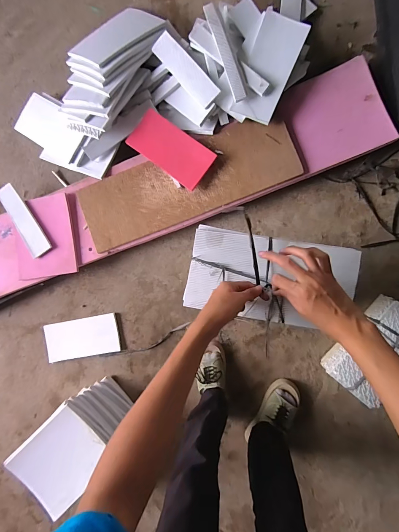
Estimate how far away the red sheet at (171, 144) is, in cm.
89.1
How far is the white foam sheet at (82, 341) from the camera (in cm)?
101.6
